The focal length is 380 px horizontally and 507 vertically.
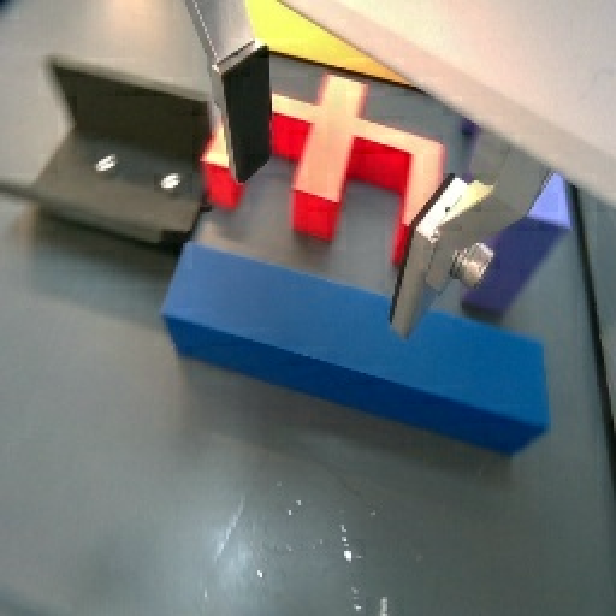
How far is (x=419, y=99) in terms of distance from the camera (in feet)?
1.097

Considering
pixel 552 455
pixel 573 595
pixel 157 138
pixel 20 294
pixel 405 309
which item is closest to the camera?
pixel 405 309

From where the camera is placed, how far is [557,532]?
7.67 inches

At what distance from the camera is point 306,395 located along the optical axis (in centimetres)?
21.9

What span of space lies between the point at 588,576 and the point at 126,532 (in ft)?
0.762

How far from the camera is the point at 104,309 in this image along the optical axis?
0.772 ft

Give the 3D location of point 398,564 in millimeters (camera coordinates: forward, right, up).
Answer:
(186, 48, -96)

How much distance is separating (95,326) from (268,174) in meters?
0.145

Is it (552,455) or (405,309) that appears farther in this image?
(552,455)

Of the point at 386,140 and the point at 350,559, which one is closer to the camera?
the point at 350,559

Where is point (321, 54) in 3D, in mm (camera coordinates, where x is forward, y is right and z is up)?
(342, 18, 174)

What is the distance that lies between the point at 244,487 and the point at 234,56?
15.4 centimetres

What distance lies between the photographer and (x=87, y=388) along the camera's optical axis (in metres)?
0.214

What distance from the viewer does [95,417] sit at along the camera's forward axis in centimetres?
20.8

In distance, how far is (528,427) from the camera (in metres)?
0.183

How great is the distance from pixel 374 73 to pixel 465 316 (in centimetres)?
19.4

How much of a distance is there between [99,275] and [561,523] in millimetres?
293

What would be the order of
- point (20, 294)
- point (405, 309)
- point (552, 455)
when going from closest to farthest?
point (405, 309)
point (552, 455)
point (20, 294)

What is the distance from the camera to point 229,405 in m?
0.215

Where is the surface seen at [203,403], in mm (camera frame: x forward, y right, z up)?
(214, -56, -41)

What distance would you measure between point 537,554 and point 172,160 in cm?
29.6

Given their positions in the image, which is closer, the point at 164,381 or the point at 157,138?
the point at 164,381

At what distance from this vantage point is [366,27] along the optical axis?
72mm
